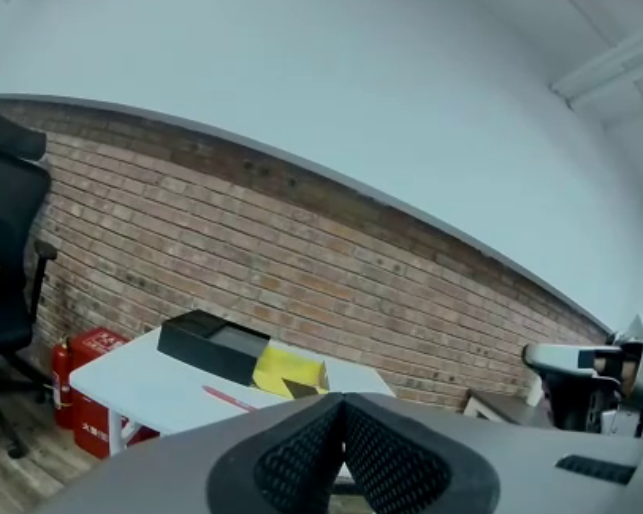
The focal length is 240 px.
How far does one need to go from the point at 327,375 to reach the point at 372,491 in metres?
0.597

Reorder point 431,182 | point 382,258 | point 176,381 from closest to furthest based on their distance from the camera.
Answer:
point 176,381
point 431,182
point 382,258

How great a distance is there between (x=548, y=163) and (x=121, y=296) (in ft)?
7.027

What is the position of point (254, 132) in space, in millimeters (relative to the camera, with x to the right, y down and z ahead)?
(-234, -433, 777)

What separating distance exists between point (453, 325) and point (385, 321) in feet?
1.176

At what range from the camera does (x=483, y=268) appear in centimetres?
103.3

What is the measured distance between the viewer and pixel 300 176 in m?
0.933

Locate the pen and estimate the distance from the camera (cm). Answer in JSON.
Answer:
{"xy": [225, 397], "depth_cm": 43.6}

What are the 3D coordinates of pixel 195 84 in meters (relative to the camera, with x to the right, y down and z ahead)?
(-0.473, -0.648, 0.750)

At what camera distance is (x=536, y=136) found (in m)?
0.931

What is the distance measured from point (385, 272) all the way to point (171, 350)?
2.615 feet

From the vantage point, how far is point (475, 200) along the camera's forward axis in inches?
34.69

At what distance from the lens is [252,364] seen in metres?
0.514

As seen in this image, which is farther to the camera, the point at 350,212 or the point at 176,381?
the point at 350,212

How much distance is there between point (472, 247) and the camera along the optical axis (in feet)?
3.369

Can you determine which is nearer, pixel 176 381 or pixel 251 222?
pixel 176 381

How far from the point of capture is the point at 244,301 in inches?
35.02

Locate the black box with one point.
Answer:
[213,336]

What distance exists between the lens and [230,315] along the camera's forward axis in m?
0.880
